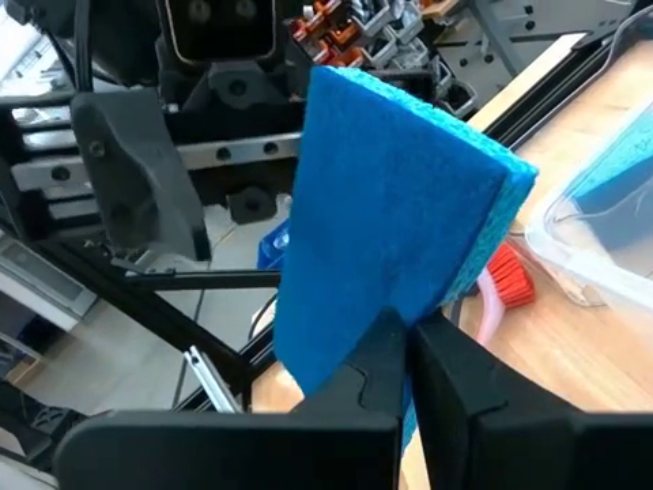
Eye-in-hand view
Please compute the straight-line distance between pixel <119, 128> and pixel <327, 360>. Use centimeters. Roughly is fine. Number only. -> 10
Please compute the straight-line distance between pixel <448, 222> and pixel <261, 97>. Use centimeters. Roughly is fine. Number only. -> 13
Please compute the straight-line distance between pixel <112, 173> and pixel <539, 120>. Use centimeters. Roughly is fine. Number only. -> 58
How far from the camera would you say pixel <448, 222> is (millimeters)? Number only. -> 86
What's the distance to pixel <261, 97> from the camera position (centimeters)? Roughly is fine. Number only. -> 19
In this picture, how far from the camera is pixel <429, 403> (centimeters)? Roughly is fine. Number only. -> 8
